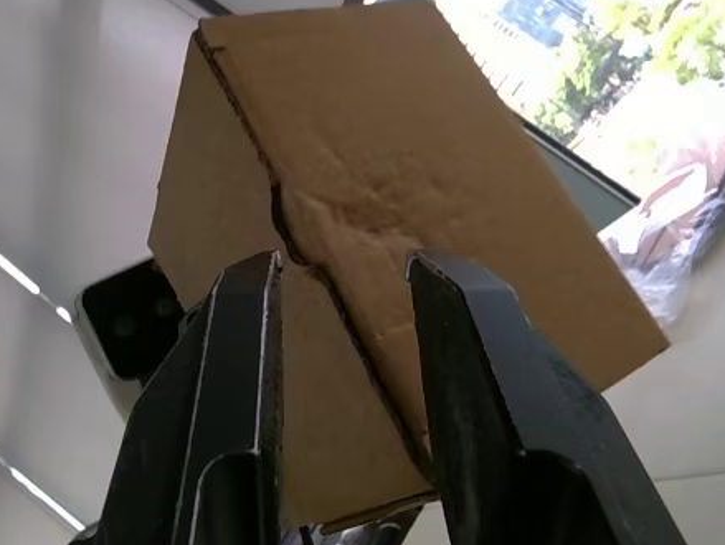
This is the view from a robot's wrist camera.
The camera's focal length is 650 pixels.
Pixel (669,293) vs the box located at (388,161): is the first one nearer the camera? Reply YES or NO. NO
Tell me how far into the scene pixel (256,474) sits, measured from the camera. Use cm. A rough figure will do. 6 cm
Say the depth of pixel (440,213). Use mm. 130 mm
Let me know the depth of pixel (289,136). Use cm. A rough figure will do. 12 cm
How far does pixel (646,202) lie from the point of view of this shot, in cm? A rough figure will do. 65 cm
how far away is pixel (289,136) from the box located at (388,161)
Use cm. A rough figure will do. 2 cm
